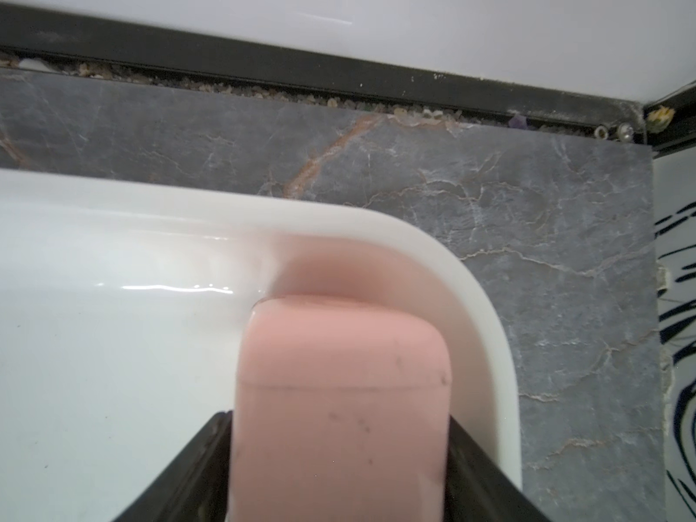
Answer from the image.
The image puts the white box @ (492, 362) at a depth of 8.4 centimeters.
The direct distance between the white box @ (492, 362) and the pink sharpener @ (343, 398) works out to 4.5 centimeters.
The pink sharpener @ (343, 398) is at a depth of 6.5 centimeters.
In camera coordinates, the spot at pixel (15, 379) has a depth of 11.0 centimeters.
